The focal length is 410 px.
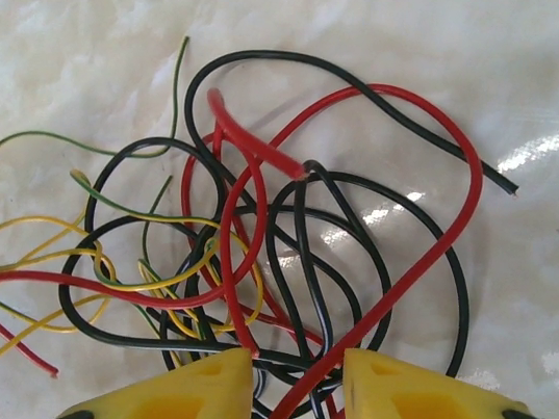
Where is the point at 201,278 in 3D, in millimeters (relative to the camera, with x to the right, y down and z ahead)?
(-33, 29, 175)

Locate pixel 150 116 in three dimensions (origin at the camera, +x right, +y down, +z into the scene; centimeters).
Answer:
(-5.6, -4.0, 18.1)

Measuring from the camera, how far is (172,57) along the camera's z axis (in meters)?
0.175

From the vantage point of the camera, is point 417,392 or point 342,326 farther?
point 342,326

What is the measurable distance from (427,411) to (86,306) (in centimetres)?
18.0

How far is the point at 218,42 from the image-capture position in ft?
0.545

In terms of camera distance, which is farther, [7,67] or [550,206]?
[7,67]

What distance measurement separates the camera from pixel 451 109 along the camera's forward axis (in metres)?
0.136

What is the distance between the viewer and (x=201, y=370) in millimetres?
79

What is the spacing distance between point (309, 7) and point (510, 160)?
89 mm

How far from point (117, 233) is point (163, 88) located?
7.0 centimetres

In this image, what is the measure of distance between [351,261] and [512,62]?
86 millimetres

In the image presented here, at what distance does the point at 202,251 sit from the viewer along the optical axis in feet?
0.534

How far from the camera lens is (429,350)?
144mm

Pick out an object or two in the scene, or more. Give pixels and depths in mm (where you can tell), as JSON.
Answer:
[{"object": "cables", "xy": [264, 272]}, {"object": "table", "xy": [545, 44], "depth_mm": 124}]

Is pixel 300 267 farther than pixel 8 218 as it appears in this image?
No

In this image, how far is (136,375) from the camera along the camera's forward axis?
0.195 metres

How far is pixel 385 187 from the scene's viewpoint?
0.144m
